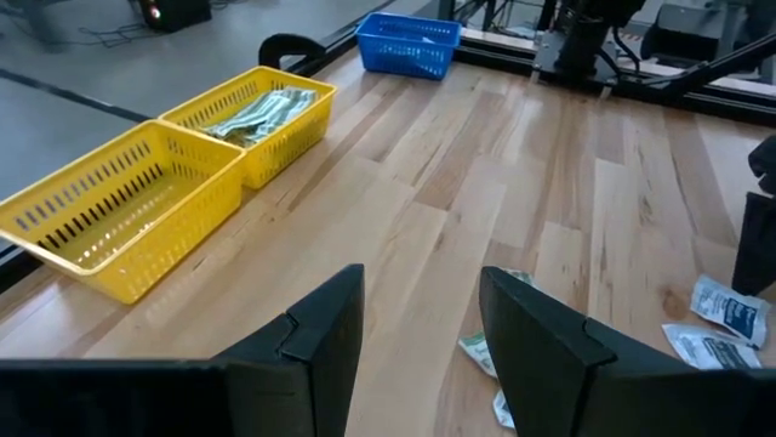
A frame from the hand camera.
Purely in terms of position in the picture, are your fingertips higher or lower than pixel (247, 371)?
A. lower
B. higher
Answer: B.
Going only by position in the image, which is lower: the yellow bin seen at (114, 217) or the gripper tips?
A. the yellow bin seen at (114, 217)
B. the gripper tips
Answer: B.
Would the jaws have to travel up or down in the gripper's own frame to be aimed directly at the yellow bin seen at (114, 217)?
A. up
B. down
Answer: B.
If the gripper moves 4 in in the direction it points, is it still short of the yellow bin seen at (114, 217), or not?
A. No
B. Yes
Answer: B.
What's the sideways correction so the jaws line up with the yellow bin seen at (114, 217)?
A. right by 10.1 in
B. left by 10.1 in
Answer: B.
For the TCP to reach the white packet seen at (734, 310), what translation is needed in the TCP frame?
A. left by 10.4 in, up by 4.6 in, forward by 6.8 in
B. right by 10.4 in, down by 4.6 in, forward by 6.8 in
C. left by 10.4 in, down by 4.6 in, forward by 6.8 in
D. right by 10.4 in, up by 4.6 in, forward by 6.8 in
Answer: B.
